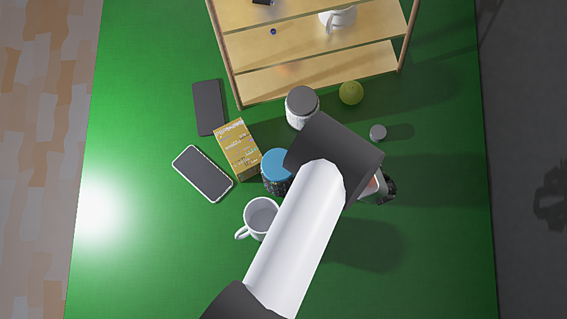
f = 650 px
[request] Tell me how far into the scene the spot at pixel (384,135) sits, measured from the camera. Answer in feet. Roughly is fine. Number only.
[reply] 5
[request] From the camera, how far is the box at (239,149), in feet? Roughly is fine. Number only.
[reply] 5
[request] Find the distance between the phone at (202,173) and the camera. Answer in feet. Roughly is fine. Number only.
[reply] 5
[request] how far away is the spot at pixel (192,201) from the camera in this shot
Answer in feet. Roughly is fine. Number only.
[reply] 5
[request] Could you estimate how far the spot at pixel (321,68) is from the camera, in feet? Roughly is fine. Number only.
[reply] 6
